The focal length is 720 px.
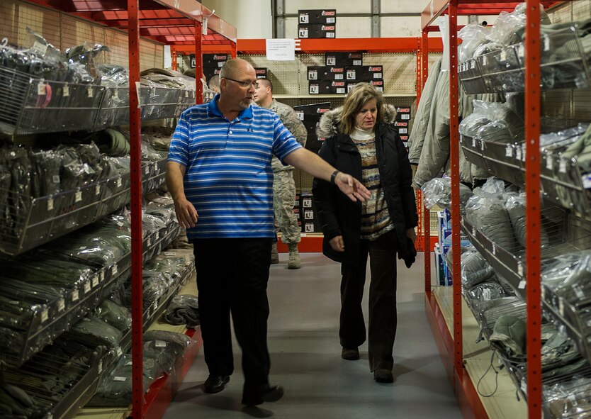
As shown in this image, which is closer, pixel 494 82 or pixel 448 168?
pixel 494 82

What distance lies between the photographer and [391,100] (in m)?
8.47

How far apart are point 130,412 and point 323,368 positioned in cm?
140

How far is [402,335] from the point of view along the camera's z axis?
4.93m

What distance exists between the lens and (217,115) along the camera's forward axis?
355cm

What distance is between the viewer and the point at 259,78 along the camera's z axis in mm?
7652

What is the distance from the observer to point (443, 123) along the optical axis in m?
4.77

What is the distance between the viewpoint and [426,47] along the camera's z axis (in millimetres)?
5539

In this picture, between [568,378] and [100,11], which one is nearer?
[568,378]

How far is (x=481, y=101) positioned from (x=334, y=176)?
3.51ft

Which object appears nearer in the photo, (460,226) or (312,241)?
(460,226)

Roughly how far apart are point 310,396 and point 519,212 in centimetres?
151

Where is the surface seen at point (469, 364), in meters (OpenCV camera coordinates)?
(0.92, 0.82, 3.82)

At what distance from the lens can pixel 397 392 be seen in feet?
12.8

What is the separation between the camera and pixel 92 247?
319 centimetres

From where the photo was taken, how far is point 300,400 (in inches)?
150

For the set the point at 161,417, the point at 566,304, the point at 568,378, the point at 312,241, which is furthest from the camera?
the point at 312,241

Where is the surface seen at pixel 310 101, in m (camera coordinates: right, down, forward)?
(0.18, -1.27, 8.50)

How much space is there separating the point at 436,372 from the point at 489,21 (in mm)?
6809

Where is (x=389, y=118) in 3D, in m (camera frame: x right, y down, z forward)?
(0.54, -0.52, 4.16)

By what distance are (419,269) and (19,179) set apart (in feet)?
17.0

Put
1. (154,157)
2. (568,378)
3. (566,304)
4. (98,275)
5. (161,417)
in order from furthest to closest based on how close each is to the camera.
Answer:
1. (154,157)
2. (161,417)
3. (98,275)
4. (568,378)
5. (566,304)

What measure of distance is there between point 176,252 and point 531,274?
3.50 meters
